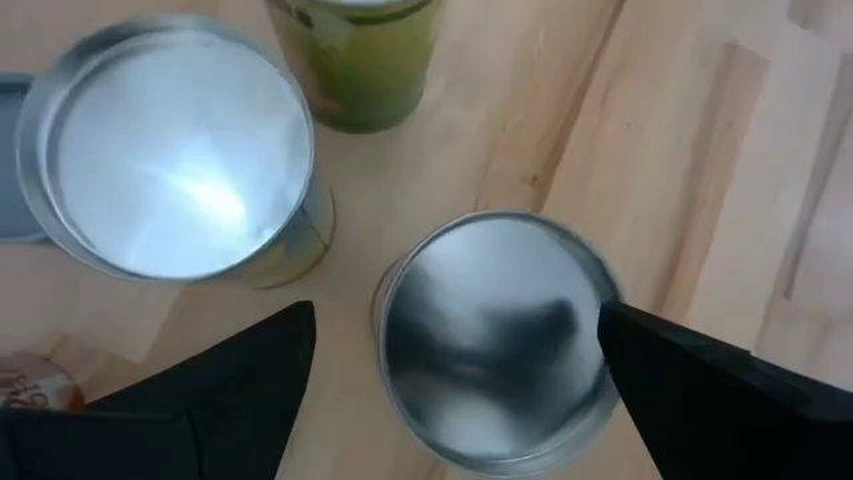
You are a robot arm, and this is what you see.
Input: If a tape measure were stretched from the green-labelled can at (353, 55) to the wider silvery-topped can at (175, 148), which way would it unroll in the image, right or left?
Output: left
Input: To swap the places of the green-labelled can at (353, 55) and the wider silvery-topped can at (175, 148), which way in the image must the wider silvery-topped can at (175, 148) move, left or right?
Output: right
